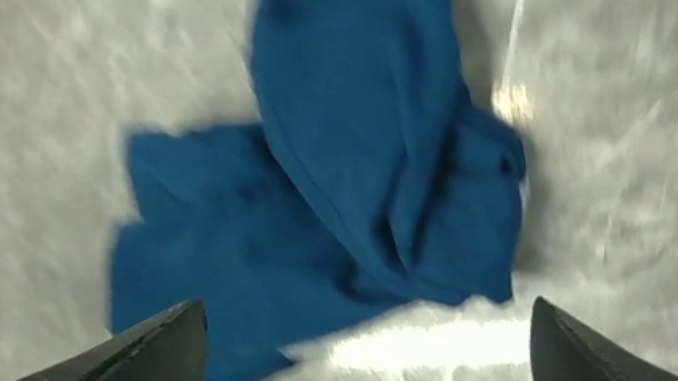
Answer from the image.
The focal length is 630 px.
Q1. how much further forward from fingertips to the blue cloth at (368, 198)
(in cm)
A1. 15.4

